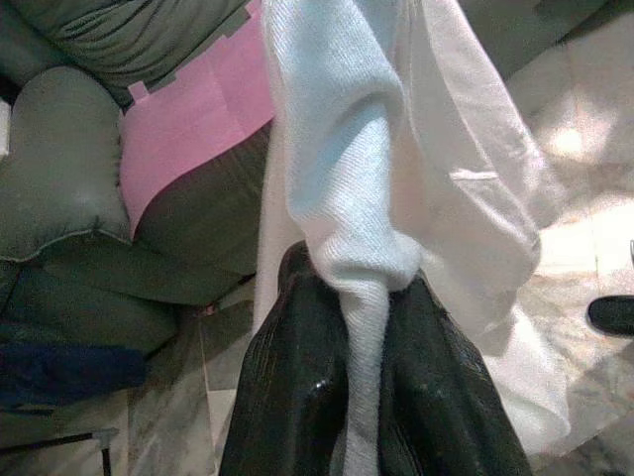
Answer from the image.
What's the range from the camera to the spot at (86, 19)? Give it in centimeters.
Its depth is about 89 centimeters.

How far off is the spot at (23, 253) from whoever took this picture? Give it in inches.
It's about 27 inches away.

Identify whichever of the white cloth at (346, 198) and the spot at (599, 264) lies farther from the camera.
The spot at (599, 264) is the farther one.

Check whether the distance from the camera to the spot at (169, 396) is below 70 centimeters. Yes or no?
no

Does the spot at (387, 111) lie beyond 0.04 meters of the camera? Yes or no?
yes

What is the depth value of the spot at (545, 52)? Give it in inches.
I'd estimate 36 inches.

